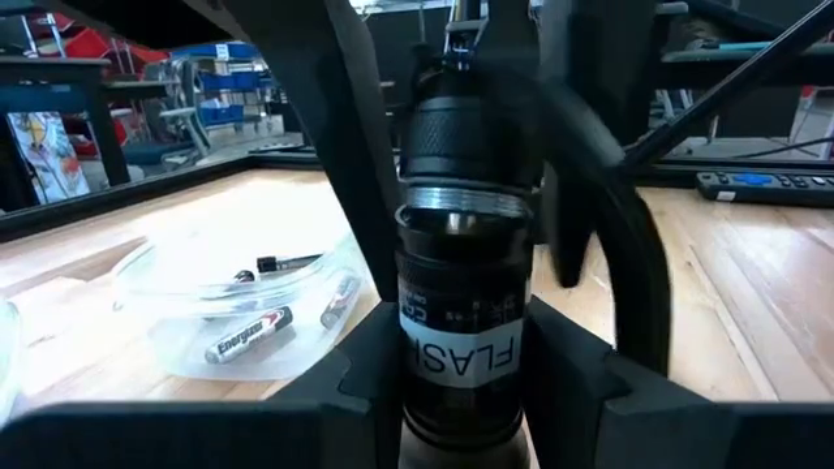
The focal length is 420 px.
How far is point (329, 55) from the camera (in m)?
0.082
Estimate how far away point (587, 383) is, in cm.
6.3
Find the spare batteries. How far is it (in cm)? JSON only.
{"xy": [254, 331], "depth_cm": 19.4}
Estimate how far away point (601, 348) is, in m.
0.074
